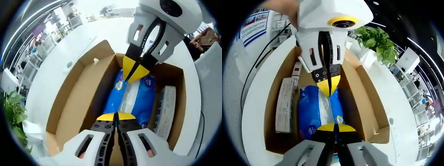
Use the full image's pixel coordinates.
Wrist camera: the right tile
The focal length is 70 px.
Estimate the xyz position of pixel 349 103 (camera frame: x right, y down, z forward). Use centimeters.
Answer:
(2.7, 3.0, 14.5)

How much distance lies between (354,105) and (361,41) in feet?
1.65

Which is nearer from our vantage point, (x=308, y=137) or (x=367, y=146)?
(x=367, y=146)

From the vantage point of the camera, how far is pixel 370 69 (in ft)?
1.57

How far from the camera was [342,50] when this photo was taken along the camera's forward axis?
113 mm

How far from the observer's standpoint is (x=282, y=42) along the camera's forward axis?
1.46m

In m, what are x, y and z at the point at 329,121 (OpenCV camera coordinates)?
(-0.013, 0.060, 0.124)

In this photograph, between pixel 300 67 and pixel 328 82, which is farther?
pixel 300 67

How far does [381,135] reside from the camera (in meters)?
0.11

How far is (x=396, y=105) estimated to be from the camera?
0.35 metres

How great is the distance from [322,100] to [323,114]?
0.096 feet

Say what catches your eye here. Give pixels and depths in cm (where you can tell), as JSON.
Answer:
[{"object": "blue soft pack", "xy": [312, 116], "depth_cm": 11.8}, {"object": "wall poster", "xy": [252, 25]}, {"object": "white carton", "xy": [285, 105], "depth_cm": 10.5}]

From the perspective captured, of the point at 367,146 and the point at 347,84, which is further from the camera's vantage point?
the point at 347,84

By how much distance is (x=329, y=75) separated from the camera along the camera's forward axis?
0.13 meters

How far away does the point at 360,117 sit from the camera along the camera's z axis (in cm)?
11.7

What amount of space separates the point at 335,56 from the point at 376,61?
83.6 cm

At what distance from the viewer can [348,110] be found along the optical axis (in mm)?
142

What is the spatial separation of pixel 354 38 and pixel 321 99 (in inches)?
231.16
